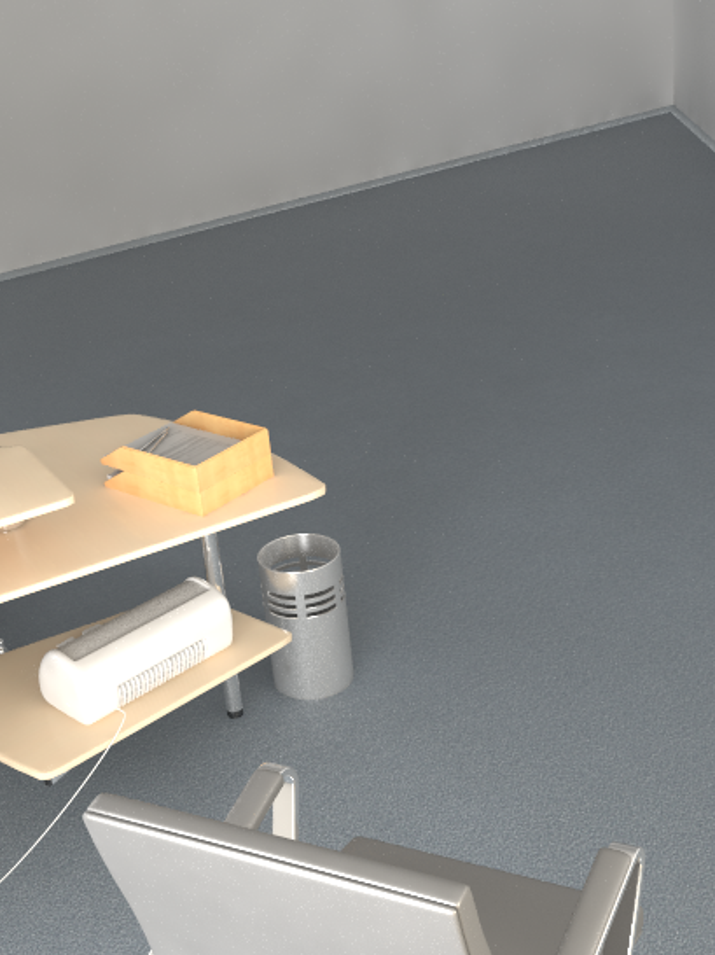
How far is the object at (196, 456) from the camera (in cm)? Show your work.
Endpoints: (103, 463), (266, 432)
True size ≈ 36.6 cm
Size in the image = √((266 - 103)² + (463 - 432)²) = 166 px
Focal length ≈ 1550 px
Distance from the camera = focal length × true size / size in the image = 1550 × 36.6 / 166 = 341.7 cm
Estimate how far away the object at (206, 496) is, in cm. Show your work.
Endpoints: (105, 484), (273, 475)
True size ≈ 37.0 cm
Size in the image = √((273 - 105)² + (484 - 475)²) = 168 px
Distance from the camera = focal length × true size / size in the image = 1550 × 37.0 / 168 = 341.4 cm
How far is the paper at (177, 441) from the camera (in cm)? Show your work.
Endpoints: (130, 448), (238, 438)
True size ≈ 23.7 cm
Size in the image = √((238 - 130)² + (448 - 438)²) = 108 px
Distance from the camera = focal length × true size / size in the image = 1550 × 23.7 / 108 = 340.1 cm
